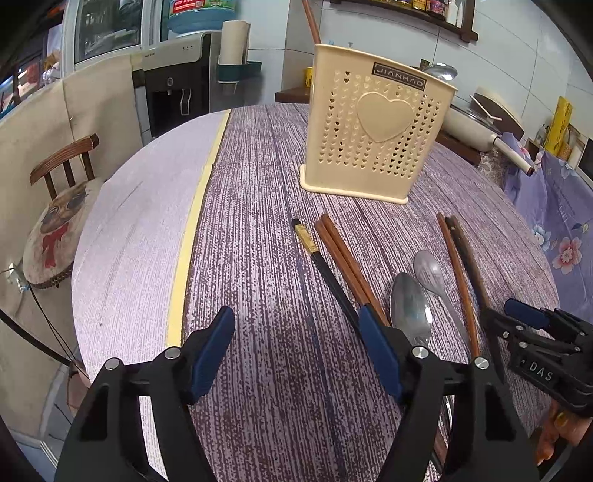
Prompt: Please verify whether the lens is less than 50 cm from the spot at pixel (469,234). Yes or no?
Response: Yes

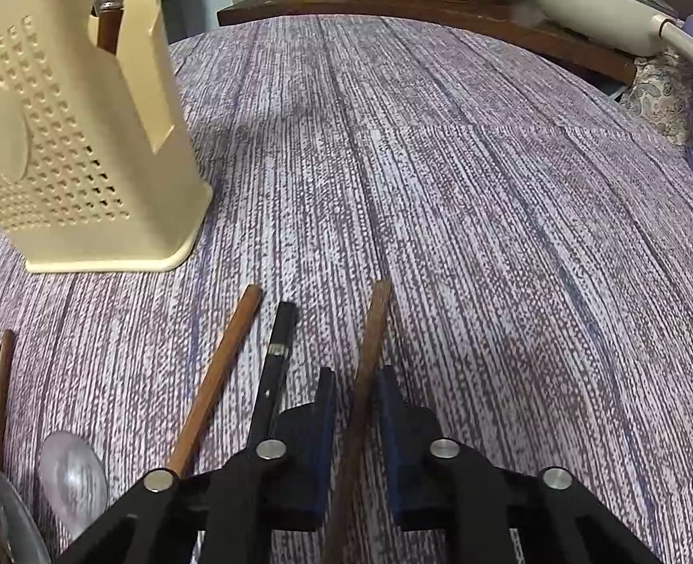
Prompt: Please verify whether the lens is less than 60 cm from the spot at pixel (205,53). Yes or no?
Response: Yes

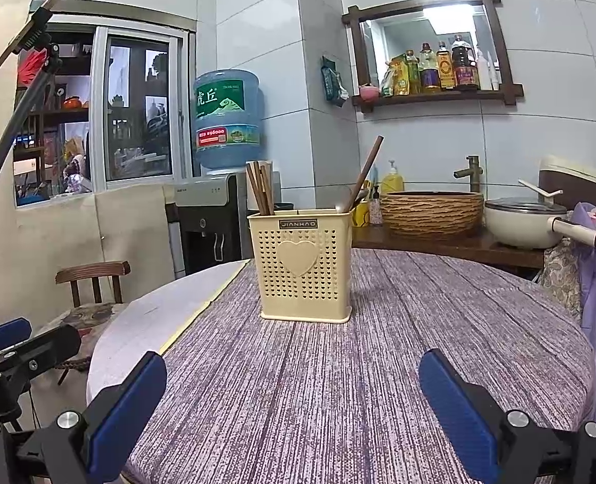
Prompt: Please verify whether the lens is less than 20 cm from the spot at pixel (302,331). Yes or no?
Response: No

